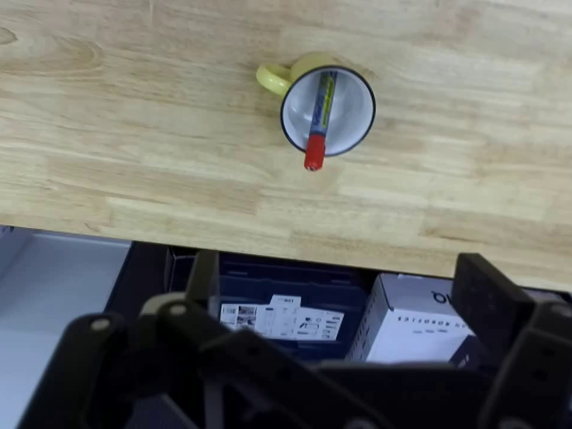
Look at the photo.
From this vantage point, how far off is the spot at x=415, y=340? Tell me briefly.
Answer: Roughly 99.6 cm from the viewpoint.
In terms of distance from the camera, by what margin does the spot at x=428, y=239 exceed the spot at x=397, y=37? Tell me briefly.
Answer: 15.8 cm farther.
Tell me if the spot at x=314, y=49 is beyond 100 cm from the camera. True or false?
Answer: false
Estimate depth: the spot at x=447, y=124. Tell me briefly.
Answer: Approximately 55.2 cm.
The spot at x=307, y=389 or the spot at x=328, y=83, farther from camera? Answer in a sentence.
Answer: The spot at x=328, y=83 is farther.
